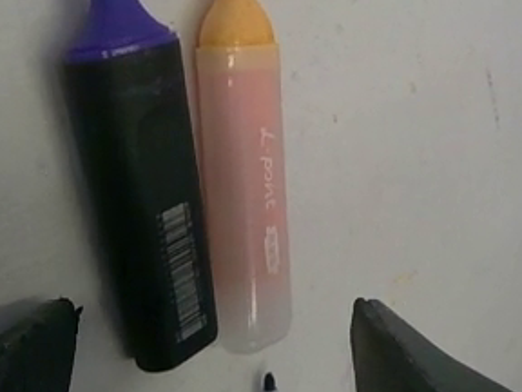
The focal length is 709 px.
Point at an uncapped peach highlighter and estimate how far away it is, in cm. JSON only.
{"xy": [247, 191], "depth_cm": 17.6}
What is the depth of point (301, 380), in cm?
22.1
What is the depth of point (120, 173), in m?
0.146
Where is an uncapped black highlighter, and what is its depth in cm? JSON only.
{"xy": [138, 209], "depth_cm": 14.9}
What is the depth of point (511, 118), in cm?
32.7
